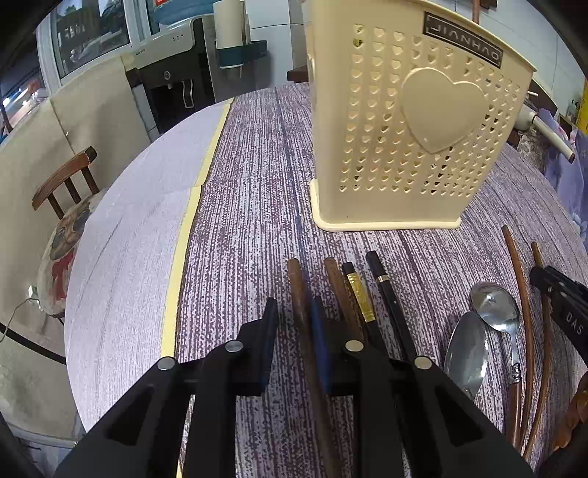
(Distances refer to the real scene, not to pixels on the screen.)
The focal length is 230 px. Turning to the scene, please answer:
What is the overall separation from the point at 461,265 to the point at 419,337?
70mm

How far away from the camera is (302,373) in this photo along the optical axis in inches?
4.16

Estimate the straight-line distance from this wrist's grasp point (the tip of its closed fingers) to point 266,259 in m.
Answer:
0.04

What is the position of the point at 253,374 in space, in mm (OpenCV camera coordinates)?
(-13, 40, 62)

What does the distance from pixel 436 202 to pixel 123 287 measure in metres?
0.24

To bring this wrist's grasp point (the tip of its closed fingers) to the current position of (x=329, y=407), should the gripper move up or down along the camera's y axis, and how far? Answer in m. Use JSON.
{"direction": "down", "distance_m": 0.048}

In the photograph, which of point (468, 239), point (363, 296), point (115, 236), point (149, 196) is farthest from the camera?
point (149, 196)

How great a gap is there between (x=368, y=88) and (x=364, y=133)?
25 mm

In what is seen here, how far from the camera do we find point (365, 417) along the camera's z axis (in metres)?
0.04

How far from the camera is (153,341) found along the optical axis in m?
0.12

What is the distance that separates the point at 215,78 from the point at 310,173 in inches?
23.15

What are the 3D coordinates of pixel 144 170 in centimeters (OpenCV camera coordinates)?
(-19.4, -9.9, 23.3)

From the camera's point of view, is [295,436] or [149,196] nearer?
[295,436]

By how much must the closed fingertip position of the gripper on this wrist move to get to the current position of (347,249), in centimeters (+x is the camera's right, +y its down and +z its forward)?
(3.6, -3.3, 1.9)

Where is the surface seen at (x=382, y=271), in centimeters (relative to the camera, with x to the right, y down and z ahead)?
(5.5, 1.6, 13.2)

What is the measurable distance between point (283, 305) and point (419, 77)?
0.14 metres

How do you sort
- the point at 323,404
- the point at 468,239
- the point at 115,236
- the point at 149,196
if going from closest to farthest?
the point at 323,404
the point at 468,239
the point at 115,236
the point at 149,196

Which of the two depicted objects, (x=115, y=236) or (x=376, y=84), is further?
(x=115, y=236)

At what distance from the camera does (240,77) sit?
0.54 meters

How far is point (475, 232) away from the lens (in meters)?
0.15

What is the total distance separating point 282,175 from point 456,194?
0.15 metres

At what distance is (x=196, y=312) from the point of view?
127mm

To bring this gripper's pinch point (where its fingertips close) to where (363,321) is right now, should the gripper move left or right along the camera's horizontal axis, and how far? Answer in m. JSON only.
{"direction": "right", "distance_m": 0.039}

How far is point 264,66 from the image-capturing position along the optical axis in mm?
620

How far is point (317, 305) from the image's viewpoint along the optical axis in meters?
0.11

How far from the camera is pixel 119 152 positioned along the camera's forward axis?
1.887 feet
